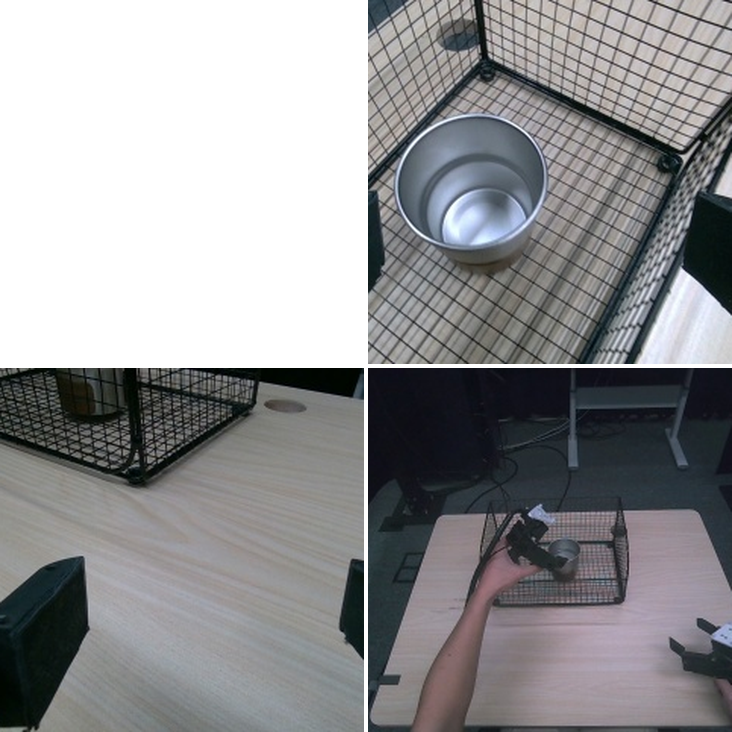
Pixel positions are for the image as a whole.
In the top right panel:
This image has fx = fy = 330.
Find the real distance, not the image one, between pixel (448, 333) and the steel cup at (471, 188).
I get 0.103 meters.

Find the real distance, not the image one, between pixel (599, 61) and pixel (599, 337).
I get 0.254 meters.

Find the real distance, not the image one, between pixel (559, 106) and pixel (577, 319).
I get 0.180 meters.

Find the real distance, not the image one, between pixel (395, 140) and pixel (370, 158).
I get 0.031 meters.

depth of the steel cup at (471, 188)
The camera is 0.249 meters from the steel cup at (471, 188).

